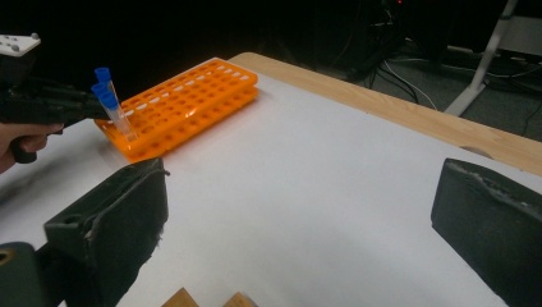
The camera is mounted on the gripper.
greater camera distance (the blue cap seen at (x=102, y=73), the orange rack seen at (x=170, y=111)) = The orange rack.
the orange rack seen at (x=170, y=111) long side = 23.9 cm.
